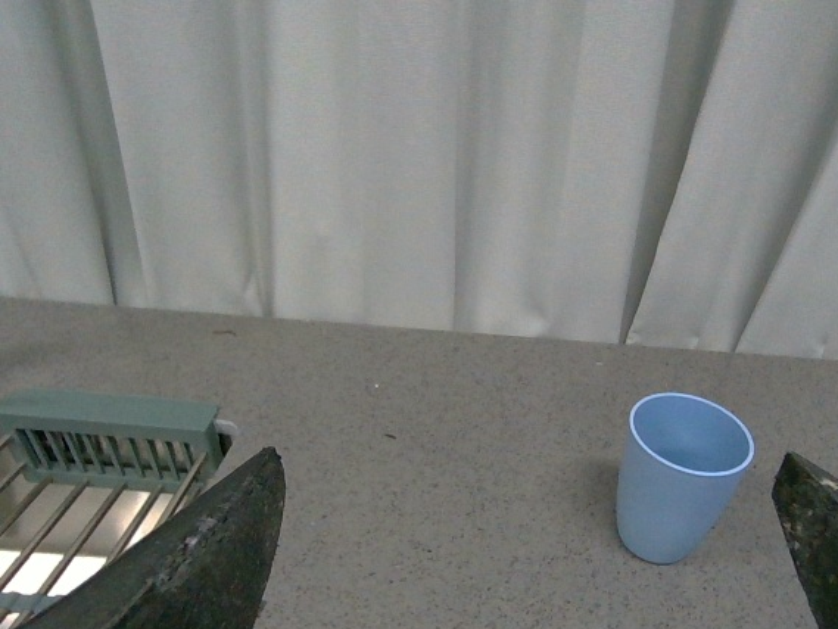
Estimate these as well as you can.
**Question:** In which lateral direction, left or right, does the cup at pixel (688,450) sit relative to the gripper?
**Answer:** right

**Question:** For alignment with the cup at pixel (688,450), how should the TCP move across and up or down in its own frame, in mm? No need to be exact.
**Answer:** right by 150, then down by 199

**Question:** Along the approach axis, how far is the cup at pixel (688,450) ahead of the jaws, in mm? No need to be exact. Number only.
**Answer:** 260

